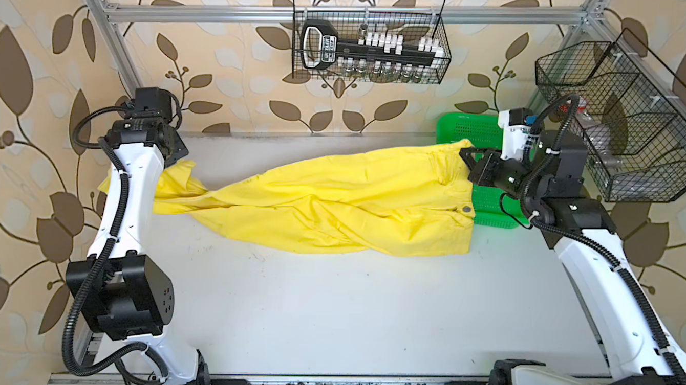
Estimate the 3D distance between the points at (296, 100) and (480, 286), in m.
0.721
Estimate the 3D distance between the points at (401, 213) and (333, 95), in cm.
44.4
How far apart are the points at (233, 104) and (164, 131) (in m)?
0.607
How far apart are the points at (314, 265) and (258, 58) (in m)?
0.582
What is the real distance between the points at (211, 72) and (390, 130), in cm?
59.7
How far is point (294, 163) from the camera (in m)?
0.947
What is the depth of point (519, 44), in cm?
101.1
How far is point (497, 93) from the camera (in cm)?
114.6
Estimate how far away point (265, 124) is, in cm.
123.4
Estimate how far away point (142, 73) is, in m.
1.090
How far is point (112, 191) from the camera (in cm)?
50.8
